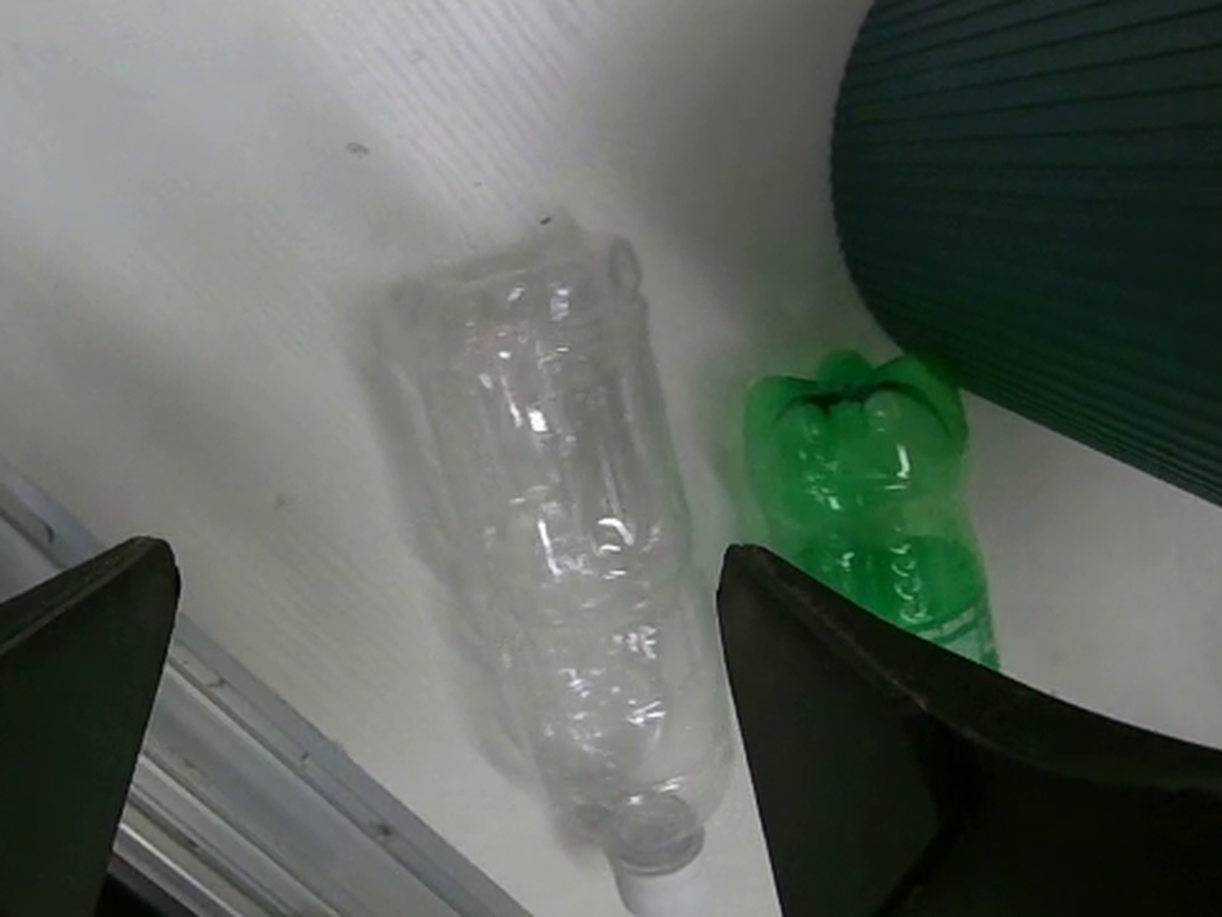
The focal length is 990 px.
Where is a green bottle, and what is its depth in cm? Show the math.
Location: (855, 449)
Opposite edges: (769, 531), (963, 504)
Span in pixels = sqrt((963 - 769)**2 + (531 - 504)**2) = 196 px
Actual span ~ 5.3 cm
Depth = focal length * actual span / span in pixels = 990 * 5.3 / 196 = 26.8 cm
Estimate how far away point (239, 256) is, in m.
0.274
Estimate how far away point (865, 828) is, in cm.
9.3
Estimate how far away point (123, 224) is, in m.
0.267
